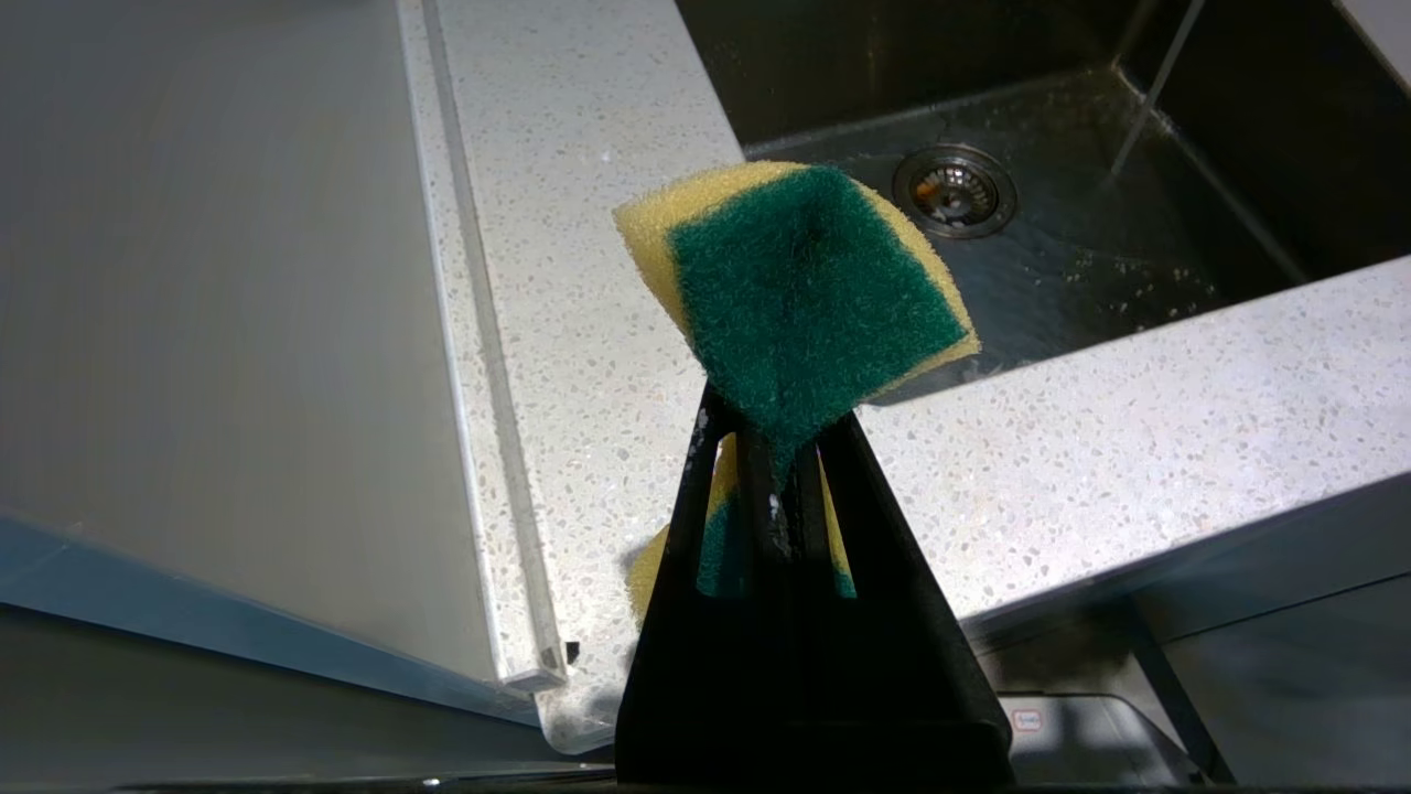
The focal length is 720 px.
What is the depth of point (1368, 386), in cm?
29.1
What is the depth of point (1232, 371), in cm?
29.5
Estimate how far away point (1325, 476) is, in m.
0.274
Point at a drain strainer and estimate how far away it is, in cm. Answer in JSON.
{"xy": [952, 189], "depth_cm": 69.5}
